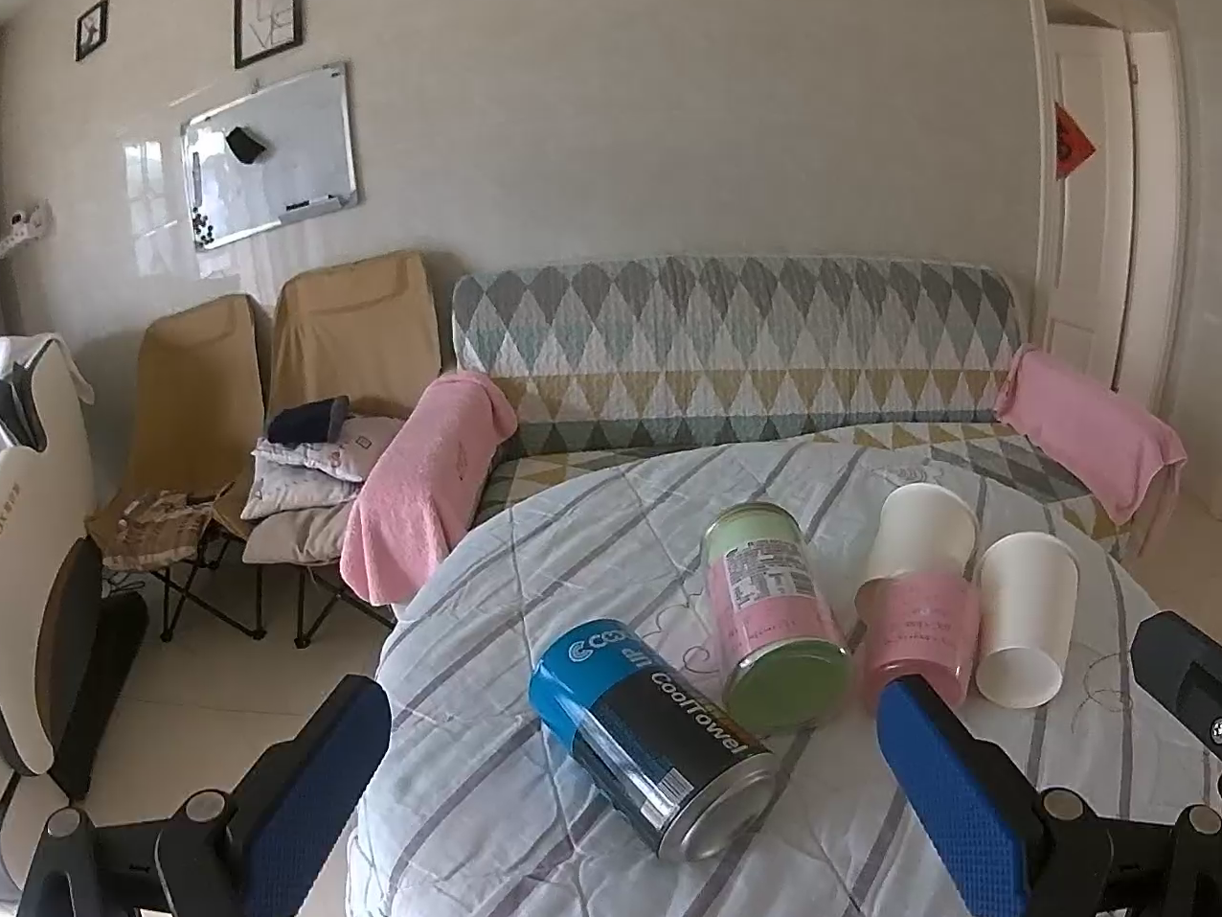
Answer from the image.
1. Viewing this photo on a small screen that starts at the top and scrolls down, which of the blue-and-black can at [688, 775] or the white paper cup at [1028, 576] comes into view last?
the blue-and-black can
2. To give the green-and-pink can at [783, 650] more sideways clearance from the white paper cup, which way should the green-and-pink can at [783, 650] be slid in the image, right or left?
left
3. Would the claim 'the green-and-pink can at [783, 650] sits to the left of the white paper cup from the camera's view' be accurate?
yes
